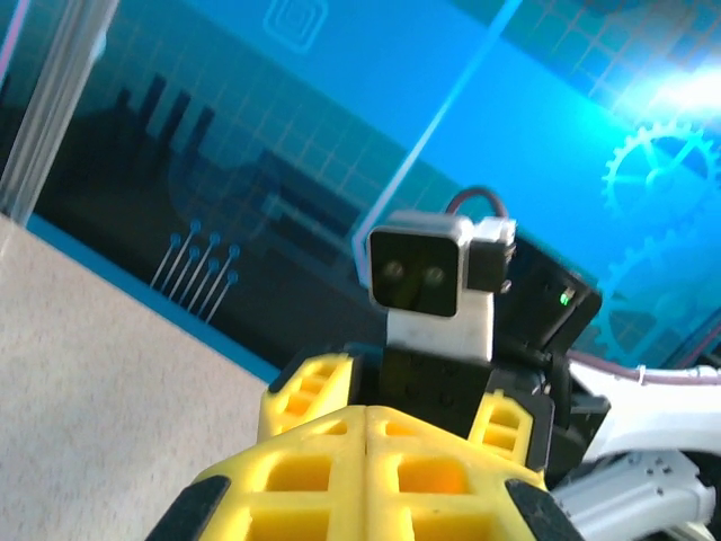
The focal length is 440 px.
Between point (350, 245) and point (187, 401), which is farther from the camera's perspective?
point (350, 245)

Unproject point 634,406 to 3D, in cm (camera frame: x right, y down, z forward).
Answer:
(20.1, 10.0, 31.7)

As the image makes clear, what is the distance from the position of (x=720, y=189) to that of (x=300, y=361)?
2.242 ft

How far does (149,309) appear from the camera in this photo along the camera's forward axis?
0.67 metres

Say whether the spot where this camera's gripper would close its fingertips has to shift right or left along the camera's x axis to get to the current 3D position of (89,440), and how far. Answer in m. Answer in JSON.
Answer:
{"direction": "left", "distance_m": 0.271}

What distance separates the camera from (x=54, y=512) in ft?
1.18

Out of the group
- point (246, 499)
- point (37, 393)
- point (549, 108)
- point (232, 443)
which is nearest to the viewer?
point (246, 499)

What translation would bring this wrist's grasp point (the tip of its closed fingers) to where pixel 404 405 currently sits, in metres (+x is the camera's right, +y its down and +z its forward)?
(0.019, 0.028, 0.107)

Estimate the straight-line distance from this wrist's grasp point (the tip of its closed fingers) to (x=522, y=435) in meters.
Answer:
0.08

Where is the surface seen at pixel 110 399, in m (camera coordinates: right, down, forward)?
(-0.280, 0.145, 0.487)

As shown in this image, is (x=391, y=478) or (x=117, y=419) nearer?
(x=391, y=478)

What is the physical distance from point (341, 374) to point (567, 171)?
21.95 inches

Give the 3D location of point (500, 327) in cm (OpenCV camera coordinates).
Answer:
(8.2, 3.3, 25.5)

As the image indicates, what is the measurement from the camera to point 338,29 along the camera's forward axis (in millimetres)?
605

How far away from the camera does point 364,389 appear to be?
21.4 centimetres

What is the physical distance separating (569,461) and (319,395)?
20.2cm

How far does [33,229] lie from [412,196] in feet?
1.99

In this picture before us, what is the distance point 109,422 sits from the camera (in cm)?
46.1

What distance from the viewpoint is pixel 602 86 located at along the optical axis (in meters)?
0.58

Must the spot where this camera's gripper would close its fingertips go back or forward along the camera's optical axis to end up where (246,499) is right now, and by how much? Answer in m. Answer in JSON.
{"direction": "back", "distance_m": 0.035}

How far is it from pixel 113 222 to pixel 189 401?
1.144 feet

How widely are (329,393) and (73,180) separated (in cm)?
72.4

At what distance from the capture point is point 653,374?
1.158 feet

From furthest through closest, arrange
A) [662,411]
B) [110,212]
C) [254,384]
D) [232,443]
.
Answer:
[110,212] > [254,384] > [232,443] > [662,411]

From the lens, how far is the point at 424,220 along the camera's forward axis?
0.19 m

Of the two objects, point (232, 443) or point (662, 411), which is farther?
point (232, 443)

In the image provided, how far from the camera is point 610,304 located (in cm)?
65.4
